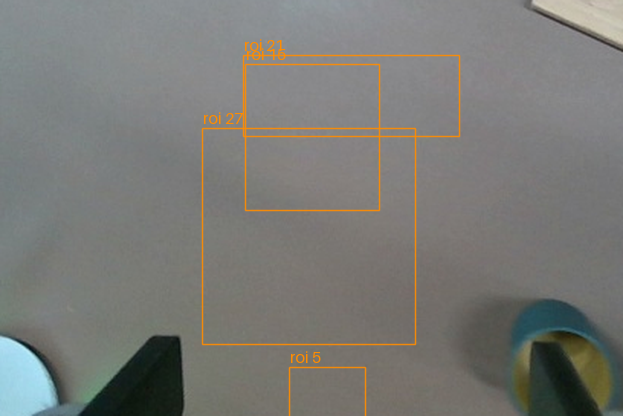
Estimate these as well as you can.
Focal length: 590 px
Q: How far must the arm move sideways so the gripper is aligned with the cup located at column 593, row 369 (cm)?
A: right: 16.9
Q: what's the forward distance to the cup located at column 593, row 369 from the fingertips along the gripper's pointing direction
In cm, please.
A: 29.7
